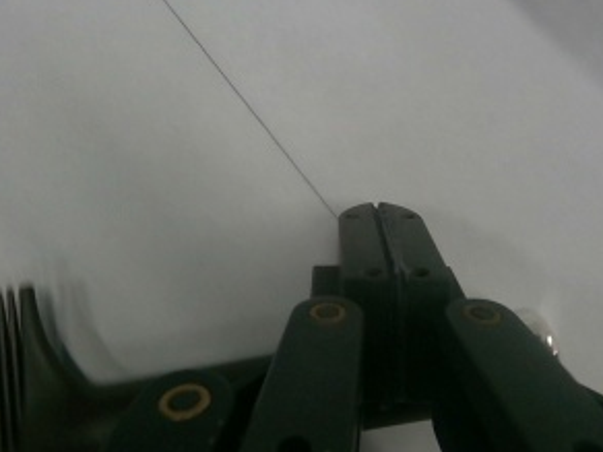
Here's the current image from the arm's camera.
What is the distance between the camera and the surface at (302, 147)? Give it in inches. Approximately 4.6in
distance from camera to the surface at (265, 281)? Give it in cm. Approximately 11.4cm
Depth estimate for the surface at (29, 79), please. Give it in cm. Approximately 12.9cm
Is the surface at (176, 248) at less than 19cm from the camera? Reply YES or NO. YES
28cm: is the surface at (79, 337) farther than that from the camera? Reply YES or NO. NO
